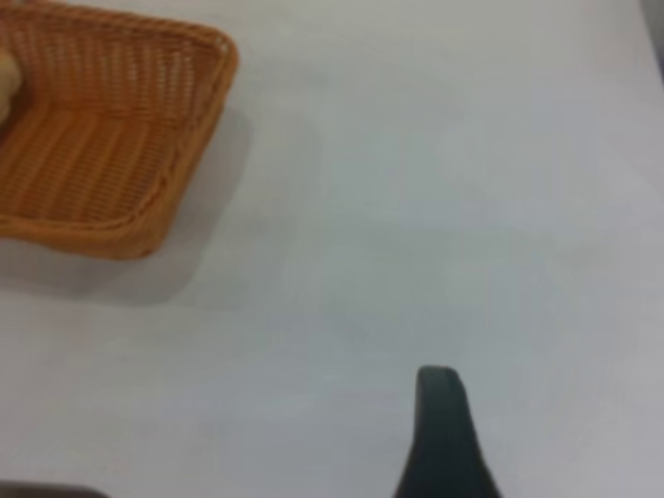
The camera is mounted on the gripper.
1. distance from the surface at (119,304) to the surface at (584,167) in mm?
393mm
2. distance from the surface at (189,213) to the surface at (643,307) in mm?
354mm
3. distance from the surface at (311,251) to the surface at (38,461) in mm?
233mm
